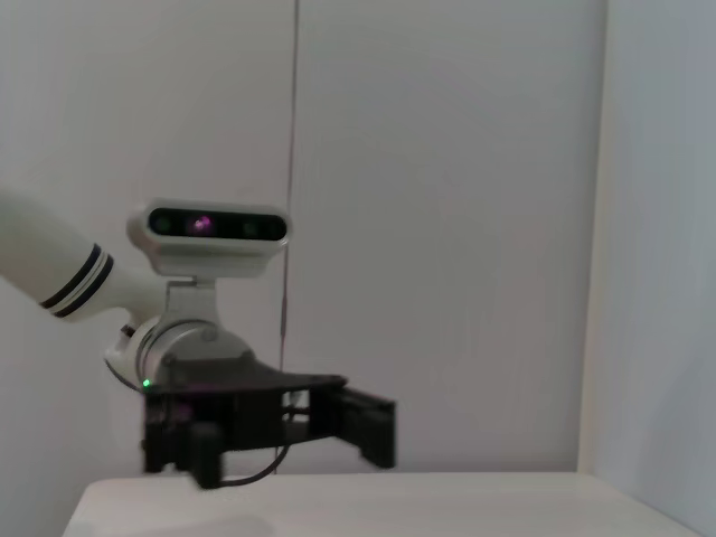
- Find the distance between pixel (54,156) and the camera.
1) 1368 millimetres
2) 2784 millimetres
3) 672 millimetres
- 3) 672 millimetres
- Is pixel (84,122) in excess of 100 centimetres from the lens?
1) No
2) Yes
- 1) No
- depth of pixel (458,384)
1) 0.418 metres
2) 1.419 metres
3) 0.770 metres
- 3) 0.770 metres
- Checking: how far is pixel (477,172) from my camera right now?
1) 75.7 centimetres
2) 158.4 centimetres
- 1) 75.7 centimetres
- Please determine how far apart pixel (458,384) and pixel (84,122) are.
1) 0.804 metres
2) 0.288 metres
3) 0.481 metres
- 3) 0.481 metres
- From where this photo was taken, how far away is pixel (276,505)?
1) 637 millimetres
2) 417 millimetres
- 1) 637 millimetres
